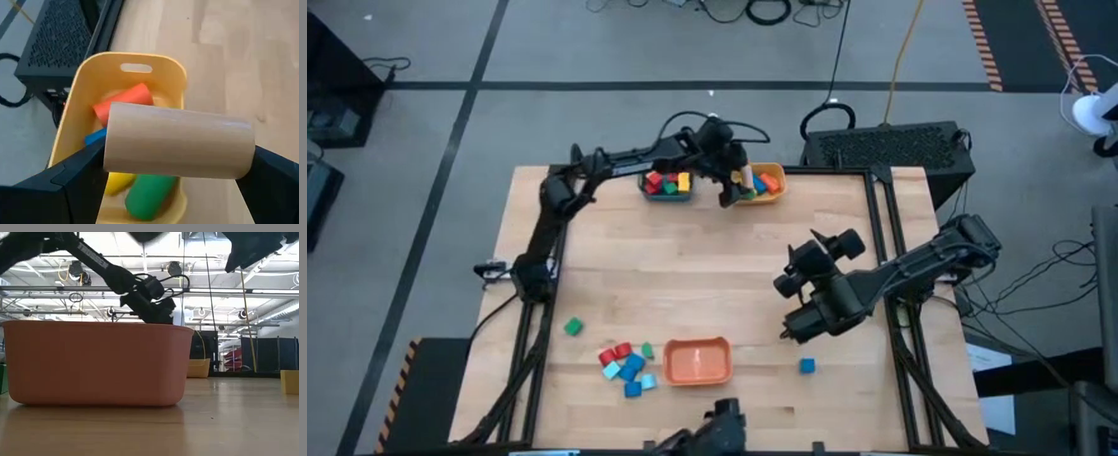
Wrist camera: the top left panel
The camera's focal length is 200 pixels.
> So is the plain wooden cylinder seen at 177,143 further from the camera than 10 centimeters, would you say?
No.
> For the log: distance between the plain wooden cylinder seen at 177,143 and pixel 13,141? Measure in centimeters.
119.7 centimeters.
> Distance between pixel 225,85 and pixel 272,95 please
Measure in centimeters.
5.7 centimeters.
